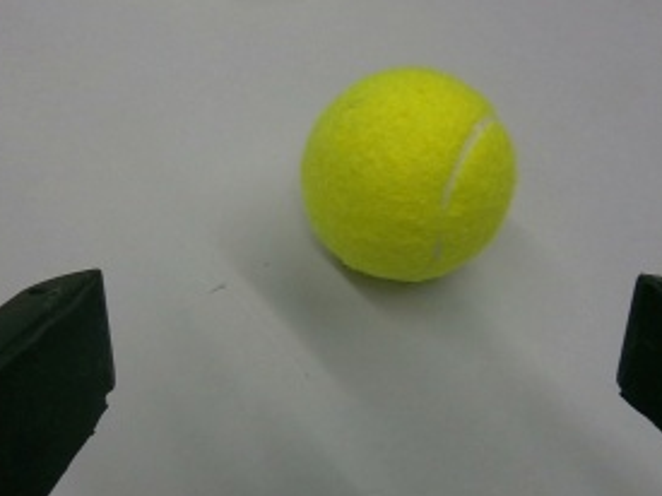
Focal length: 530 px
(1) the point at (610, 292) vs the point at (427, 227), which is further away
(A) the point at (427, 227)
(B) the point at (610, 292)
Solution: (B) the point at (610, 292)
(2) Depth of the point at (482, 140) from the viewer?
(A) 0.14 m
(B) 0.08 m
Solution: (A) 0.14 m
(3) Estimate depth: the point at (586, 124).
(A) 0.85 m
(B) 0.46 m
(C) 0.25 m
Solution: (C) 0.25 m
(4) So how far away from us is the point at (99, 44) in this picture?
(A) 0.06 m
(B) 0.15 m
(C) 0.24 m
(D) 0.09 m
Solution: (C) 0.24 m
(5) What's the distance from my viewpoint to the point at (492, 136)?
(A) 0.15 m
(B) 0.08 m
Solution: (A) 0.15 m
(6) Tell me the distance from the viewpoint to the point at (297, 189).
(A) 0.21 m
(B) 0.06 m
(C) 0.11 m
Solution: (A) 0.21 m
